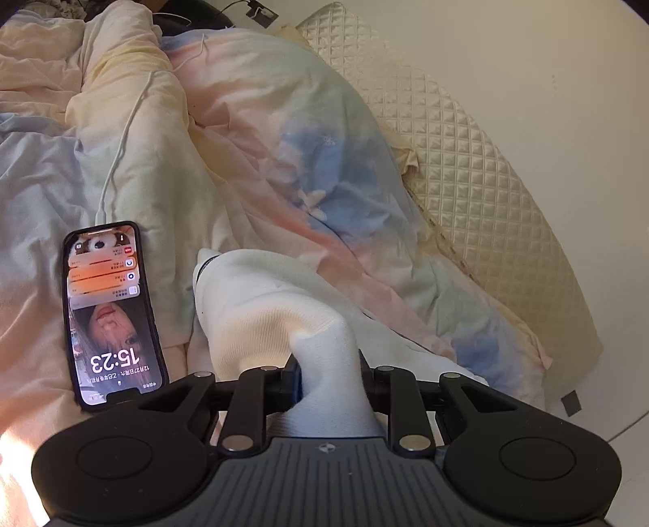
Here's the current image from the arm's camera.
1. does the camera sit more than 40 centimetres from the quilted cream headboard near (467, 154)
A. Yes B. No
A.
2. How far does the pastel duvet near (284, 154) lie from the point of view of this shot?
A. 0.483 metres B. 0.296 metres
A.
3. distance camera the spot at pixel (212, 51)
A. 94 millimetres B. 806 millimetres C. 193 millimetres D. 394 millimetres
D.
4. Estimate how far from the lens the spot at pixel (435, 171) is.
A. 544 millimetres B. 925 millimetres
B.
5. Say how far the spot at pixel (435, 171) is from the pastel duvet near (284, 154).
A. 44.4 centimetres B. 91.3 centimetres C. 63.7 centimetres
C.
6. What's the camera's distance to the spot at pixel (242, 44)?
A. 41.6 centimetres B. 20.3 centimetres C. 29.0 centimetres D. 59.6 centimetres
A.
